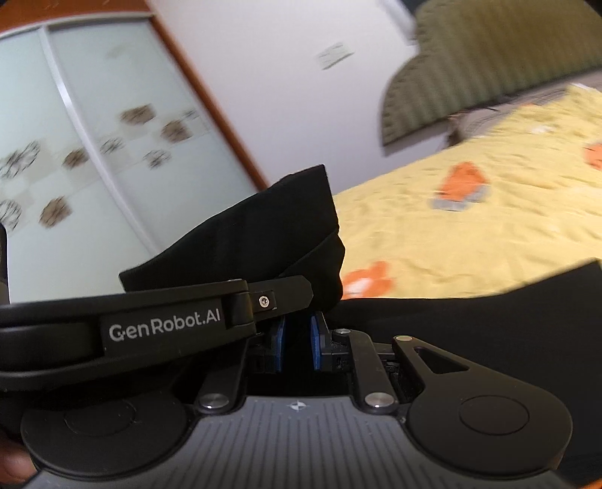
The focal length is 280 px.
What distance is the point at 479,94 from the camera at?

About 918 mm from the camera.

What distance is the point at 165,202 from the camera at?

About 1143 mm from the camera.

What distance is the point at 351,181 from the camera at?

About 1435 mm from the camera.

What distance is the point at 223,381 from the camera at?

About 64 mm from the camera.

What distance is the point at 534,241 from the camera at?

About 217 mm from the camera.

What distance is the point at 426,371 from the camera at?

About 67 mm from the camera.

